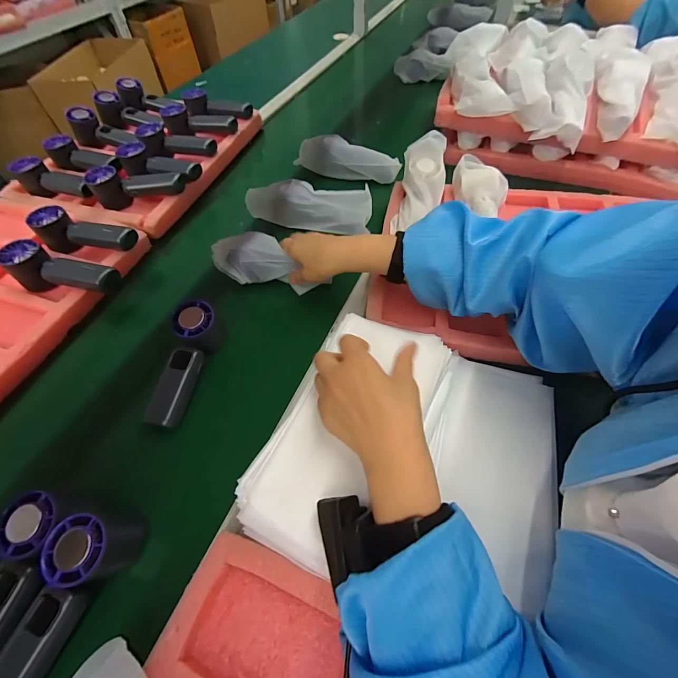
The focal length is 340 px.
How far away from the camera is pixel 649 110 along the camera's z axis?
56.2 cm

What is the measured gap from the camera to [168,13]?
6.088ft

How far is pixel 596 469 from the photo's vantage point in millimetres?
239

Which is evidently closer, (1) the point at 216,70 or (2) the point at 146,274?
(2) the point at 146,274

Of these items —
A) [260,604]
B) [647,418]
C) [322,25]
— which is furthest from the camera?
[322,25]

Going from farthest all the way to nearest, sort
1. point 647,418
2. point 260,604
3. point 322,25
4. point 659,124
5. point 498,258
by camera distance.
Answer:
point 322,25 → point 659,124 → point 498,258 → point 260,604 → point 647,418

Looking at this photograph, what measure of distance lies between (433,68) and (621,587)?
105.7 cm

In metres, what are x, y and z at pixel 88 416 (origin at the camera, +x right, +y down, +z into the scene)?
(-0.315, 0.098, 0.434)

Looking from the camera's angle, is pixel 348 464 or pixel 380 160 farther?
pixel 380 160

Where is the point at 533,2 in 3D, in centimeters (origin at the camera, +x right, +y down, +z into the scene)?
(64.5, -111.3, 114.2)

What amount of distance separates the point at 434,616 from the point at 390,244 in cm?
34.6

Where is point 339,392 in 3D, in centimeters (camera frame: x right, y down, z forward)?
(0.0, 4.5, 29.3)

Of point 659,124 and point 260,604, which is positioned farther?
point 659,124

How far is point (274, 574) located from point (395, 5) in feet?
5.518

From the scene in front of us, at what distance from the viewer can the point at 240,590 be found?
28.9 cm

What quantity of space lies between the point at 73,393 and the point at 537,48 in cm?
93.9

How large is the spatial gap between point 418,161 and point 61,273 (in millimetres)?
536

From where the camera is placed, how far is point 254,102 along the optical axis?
1.002 m

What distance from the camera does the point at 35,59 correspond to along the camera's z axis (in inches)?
61.64

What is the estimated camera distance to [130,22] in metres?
1.766

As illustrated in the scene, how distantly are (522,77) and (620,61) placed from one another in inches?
6.43

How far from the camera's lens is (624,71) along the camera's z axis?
0.549m

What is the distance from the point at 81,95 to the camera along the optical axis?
1.474m
